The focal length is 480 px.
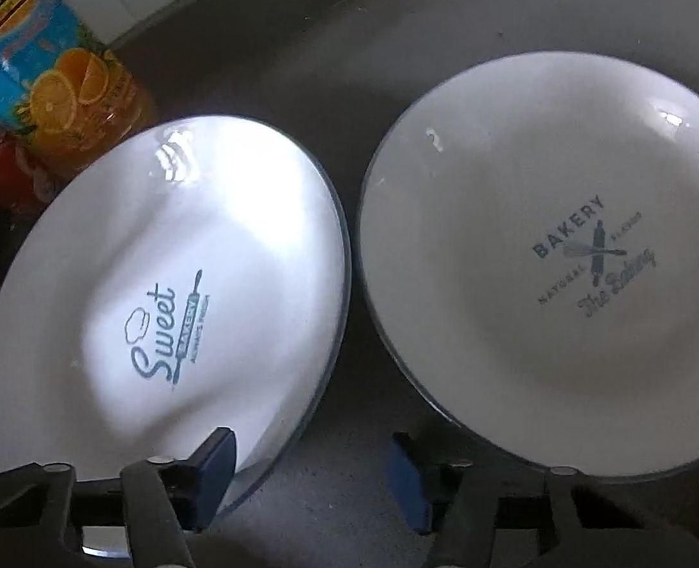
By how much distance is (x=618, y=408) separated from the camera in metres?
0.142

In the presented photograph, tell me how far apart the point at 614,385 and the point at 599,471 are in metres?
0.043

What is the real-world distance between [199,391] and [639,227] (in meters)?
0.206

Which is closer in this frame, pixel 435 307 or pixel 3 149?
pixel 435 307

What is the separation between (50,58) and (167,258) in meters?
0.136

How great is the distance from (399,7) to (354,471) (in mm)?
289

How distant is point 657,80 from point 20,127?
1.097 ft

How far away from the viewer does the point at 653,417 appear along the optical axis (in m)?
0.133

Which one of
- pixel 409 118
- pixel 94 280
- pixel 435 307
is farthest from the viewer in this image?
pixel 94 280

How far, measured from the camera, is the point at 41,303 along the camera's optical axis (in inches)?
8.97

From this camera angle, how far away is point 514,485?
0.269 feet

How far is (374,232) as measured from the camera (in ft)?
0.574

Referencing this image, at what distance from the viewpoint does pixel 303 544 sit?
0.530 feet

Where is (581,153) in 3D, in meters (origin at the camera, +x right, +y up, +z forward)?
(0.106, 0.061, 0.193)

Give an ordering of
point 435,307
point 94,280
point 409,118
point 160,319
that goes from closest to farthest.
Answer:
point 435,307 → point 409,118 → point 160,319 → point 94,280

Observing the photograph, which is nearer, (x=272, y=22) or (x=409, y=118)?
(x=409, y=118)

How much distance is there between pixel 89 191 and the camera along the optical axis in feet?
0.785

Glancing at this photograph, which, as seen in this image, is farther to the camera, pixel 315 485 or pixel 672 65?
pixel 672 65

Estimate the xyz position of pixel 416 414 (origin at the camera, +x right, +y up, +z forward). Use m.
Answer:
(0.026, -0.049, 0.173)

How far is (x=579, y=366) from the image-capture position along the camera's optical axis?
158 mm

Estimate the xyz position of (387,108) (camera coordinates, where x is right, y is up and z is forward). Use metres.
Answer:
(0.021, 0.095, 0.245)

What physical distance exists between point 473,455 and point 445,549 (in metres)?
0.106

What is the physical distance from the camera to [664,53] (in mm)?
216
